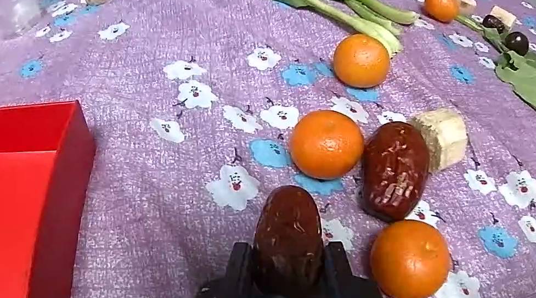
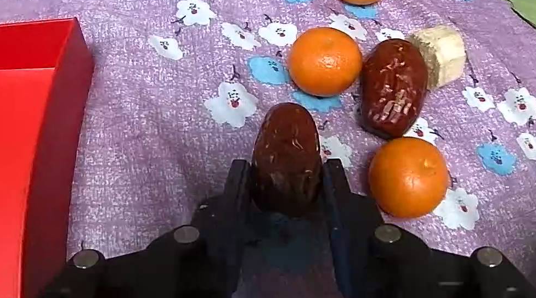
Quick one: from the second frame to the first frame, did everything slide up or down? down
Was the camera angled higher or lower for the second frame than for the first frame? lower
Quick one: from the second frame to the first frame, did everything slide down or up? down
